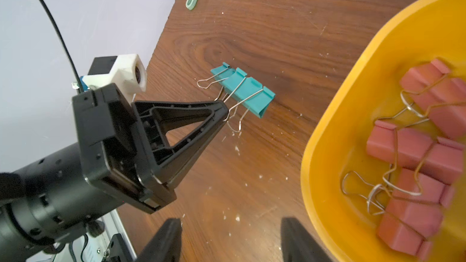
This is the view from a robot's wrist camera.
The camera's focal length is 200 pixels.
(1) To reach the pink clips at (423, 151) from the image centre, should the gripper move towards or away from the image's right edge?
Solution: towards
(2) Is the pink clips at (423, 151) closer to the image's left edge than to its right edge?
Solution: no
